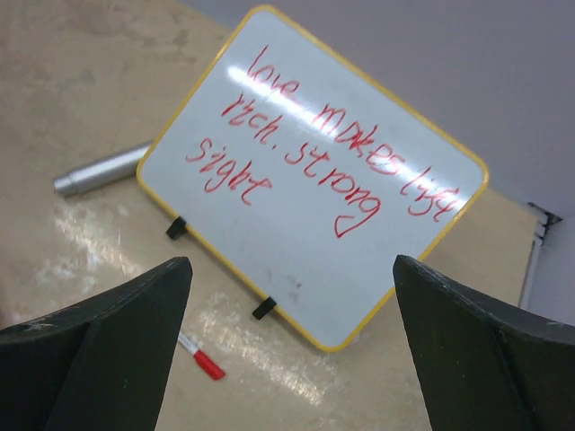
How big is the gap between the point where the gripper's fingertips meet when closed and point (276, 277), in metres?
0.28

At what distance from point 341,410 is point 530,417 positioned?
39.7 centimetres

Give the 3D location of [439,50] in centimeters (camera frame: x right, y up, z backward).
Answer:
(21.7, 25.5, -52.3)

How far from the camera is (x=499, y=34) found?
46.8 cm

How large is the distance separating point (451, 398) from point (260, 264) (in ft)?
1.13

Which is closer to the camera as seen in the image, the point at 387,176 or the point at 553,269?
the point at 387,176

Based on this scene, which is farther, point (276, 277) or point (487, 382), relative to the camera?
point (276, 277)

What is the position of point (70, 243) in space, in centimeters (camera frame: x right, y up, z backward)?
(-27.8, -2.8, -43.4)

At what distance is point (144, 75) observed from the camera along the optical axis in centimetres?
56.8

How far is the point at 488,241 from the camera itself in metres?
0.56

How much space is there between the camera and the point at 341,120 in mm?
406

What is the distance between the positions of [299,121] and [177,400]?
34.5 cm

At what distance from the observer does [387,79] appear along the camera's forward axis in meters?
0.60

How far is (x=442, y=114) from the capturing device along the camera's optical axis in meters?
0.60

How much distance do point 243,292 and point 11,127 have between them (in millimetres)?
397

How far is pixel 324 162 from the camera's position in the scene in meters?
0.41

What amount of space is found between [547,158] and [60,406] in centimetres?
68.5

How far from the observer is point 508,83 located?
50.8 cm

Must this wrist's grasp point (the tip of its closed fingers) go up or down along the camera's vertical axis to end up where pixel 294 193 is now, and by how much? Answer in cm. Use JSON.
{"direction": "up", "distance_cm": 5.0}

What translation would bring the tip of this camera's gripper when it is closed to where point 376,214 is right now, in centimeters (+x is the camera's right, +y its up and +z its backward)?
(9.4, 2.6, -24.8)

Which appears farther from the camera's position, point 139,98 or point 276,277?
point 139,98

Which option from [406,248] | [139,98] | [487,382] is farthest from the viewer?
[139,98]

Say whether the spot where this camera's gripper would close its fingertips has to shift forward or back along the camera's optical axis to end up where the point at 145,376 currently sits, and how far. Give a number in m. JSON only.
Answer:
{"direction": "back", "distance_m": 0.046}

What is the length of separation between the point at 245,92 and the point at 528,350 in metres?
0.42

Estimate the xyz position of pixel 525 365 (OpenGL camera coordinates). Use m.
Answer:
(0.043, -0.027, -0.065)

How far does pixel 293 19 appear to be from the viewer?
0.61m

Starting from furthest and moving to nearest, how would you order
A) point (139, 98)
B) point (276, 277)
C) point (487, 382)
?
point (139, 98) → point (276, 277) → point (487, 382)
